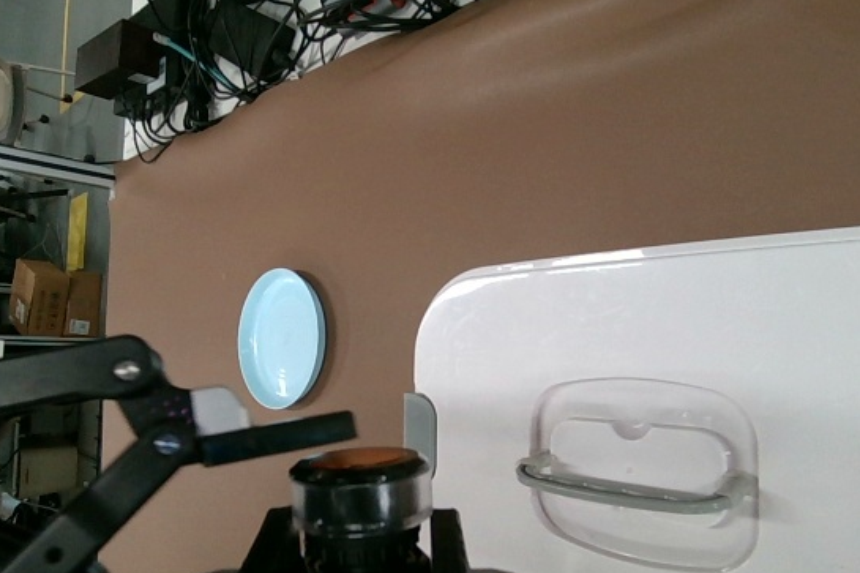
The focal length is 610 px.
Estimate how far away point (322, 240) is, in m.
0.780
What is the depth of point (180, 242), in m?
1.064
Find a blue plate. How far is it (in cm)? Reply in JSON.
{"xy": [281, 327], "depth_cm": 80.9}
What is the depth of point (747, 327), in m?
0.293
